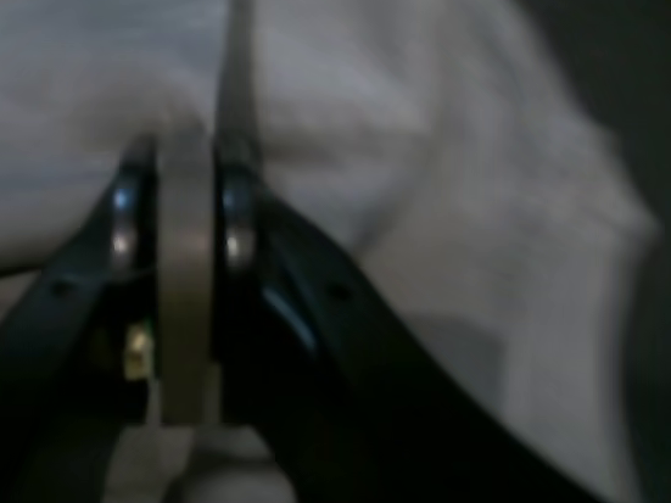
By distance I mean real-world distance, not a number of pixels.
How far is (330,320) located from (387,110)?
0.084 metres

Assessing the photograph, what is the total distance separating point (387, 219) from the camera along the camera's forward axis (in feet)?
0.503

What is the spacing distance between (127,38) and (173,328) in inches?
3.17

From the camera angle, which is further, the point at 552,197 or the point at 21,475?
the point at 552,197

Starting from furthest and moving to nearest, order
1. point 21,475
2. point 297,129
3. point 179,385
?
point 297,129
point 179,385
point 21,475

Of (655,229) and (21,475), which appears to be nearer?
(21,475)

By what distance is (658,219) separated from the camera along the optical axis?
0.175 metres

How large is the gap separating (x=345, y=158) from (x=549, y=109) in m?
0.054

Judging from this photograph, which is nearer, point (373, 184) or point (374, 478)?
point (374, 478)

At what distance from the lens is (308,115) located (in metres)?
0.148

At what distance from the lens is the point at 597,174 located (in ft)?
0.564

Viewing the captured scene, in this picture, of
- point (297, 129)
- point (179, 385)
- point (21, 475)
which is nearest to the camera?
point (21, 475)

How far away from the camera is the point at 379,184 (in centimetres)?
15.1

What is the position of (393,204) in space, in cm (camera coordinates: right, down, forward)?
(1.2, -1.1, 15.3)

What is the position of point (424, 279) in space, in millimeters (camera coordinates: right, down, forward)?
(19, 6, 156)

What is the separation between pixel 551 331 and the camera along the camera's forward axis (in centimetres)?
16.3

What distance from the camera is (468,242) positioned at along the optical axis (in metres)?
0.157

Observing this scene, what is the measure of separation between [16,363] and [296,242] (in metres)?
0.040

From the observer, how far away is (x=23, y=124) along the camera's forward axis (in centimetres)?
13.7

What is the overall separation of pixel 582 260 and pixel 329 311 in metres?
0.106

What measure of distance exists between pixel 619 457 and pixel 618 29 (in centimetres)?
10.1

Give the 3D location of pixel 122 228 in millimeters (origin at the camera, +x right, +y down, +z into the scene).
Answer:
(-29, -3, 88)

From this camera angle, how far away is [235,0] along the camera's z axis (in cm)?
14.6
